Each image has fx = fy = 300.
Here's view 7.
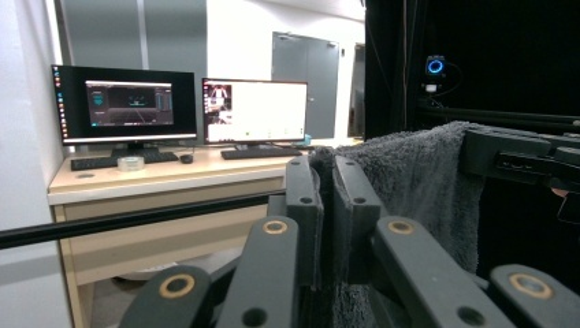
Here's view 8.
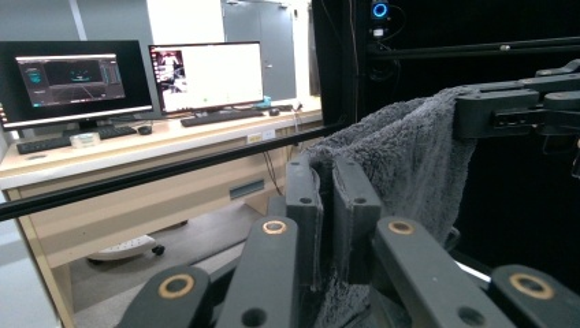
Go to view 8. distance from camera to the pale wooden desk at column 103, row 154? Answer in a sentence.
The pale wooden desk at column 103, row 154 sits 1.14 m from the camera.
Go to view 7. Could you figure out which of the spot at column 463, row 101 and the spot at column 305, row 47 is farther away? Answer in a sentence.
Checking the spot at column 463, row 101 against the spot at column 305, row 47, the farther from the camera turns out to be the spot at column 305, row 47.
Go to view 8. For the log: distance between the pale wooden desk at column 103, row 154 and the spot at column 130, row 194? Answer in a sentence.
In the real scene, the pale wooden desk at column 103, row 154 and the spot at column 130, row 194 are separated by 0.21 m, point to point.
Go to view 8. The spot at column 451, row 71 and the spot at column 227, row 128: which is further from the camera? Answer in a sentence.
Between the spot at column 227, row 128 and the spot at column 451, row 71, the one that lies farther from the camera is the spot at column 227, row 128.
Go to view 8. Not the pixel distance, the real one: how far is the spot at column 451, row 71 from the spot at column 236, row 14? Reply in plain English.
Straight-line distance, the spot at column 451, row 71 to the spot at column 236, row 14: 4.39 m.
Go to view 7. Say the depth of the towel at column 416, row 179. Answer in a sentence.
In camera coordinates, the towel at column 416, row 179 has a depth of 0.17 m.
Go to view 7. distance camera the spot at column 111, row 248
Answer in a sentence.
The distance from the camera to the spot at column 111, row 248 is 1.19 m.
